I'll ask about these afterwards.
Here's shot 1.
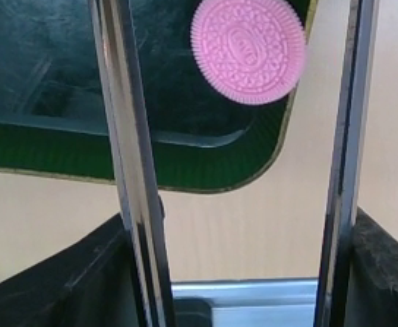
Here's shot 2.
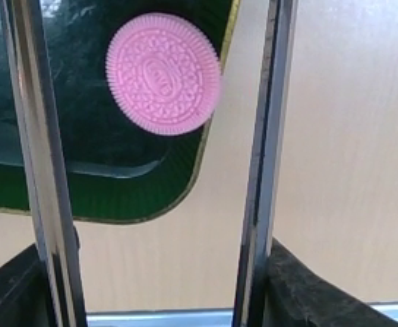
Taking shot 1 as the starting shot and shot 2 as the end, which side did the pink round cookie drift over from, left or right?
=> right
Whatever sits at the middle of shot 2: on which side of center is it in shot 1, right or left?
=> right
